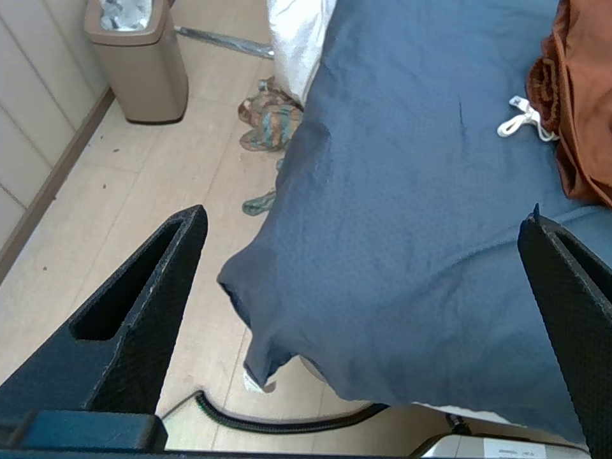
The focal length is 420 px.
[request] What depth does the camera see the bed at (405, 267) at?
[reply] Close to 15.5 inches.
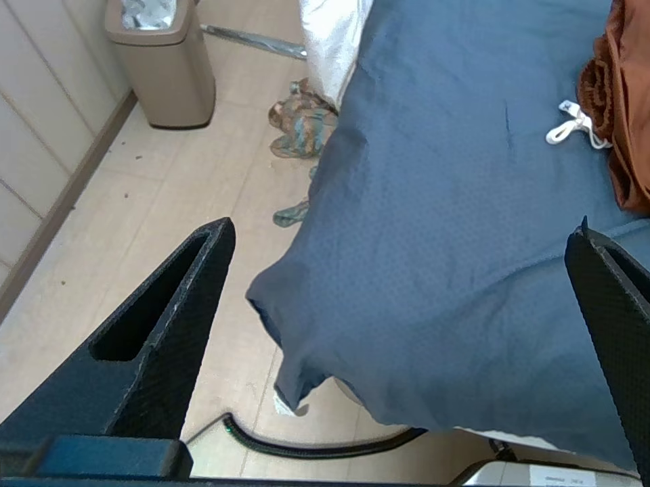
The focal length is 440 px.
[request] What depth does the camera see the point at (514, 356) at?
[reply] Close to 15.1 inches.
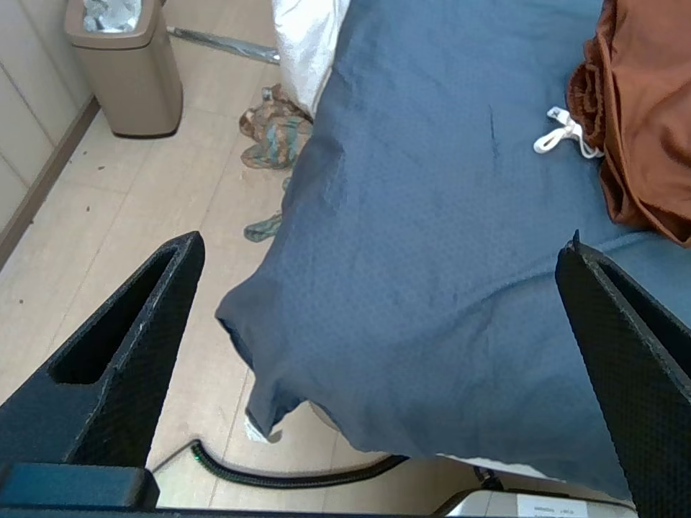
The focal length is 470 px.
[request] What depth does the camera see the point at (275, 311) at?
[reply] Close to 16.2 inches.
